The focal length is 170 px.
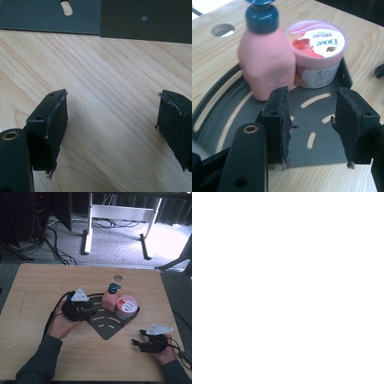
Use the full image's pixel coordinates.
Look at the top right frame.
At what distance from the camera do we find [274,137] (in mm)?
79

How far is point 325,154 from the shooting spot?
9.05 inches

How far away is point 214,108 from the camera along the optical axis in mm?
266

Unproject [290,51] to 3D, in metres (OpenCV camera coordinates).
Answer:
(0.004, -0.059, 0.230)

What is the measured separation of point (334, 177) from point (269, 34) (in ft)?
0.628

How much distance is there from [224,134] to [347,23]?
14.50 inches

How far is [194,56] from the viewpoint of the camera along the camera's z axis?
13.36 inches

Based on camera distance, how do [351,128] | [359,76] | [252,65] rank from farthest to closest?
1. [359,76]
2. [252,65]
3. [351,128]

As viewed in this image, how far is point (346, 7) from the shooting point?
1.254 metres

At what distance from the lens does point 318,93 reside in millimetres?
288

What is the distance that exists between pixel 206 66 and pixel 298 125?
20.1 cm

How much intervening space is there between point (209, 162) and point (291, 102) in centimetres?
21.3

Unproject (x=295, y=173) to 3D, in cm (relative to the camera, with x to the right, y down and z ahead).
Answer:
(1.0, 9.7, 21.7)

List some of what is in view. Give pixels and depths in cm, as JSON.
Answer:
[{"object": "Dove tub", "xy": [319, 50], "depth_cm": 24.7}, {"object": "pink pump bottle", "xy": [267, 63], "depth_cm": 21.5}, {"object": "dark slotted tray", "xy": [219, 120], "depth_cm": 25.9}]

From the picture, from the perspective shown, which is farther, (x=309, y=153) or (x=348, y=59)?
(x=348, y=59)

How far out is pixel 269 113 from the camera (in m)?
0.079

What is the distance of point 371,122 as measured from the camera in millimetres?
74

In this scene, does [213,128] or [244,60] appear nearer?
[244,60]
